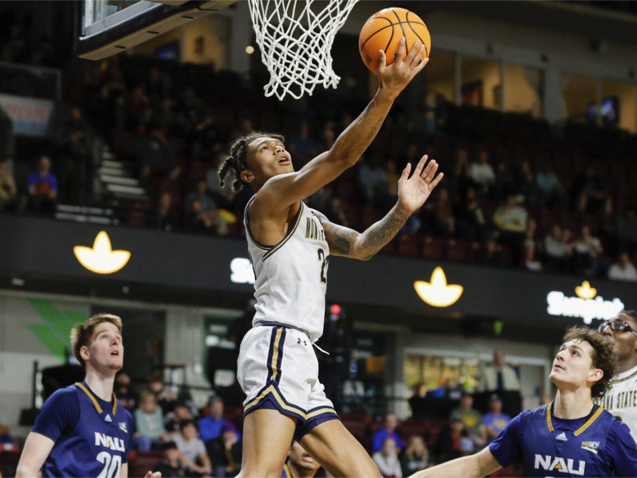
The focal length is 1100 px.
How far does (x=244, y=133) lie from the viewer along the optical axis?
16581 mm

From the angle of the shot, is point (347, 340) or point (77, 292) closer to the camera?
point (347, 340)

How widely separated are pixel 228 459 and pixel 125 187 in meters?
5.20

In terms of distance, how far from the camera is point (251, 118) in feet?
59.2

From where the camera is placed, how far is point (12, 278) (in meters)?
15.5

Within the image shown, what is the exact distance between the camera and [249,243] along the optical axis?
5.16 meters

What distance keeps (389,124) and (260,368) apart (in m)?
15.3

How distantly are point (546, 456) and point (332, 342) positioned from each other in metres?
7.69

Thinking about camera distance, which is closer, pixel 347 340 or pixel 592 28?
pixel 347 340

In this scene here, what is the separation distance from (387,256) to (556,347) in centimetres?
639

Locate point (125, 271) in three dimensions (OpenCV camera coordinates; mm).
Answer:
(-2427, 404, 13795)

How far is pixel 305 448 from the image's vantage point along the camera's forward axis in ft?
16.0

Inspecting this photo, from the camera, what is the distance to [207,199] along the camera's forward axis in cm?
1486

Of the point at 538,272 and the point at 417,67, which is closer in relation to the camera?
the point at 417,67

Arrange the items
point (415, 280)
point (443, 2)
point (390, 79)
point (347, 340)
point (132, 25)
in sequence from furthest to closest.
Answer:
1. point (443, 2)
2. point (415, 280)
3. point (347, 340)
4. point (132, 25)
5. point (390, 79)

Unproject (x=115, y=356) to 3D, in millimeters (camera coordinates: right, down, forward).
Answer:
(-1060, 613, 5729)

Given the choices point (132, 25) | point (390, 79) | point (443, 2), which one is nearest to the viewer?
point (390, 79)

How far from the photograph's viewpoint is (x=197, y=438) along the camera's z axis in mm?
11839

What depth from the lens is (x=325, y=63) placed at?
5976mm

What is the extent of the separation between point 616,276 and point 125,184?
25.5ft

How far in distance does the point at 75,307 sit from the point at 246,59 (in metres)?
6.42

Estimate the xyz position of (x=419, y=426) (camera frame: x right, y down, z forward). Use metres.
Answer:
(1.31, 2.44, 14.32)

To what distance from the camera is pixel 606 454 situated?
16.3 feet
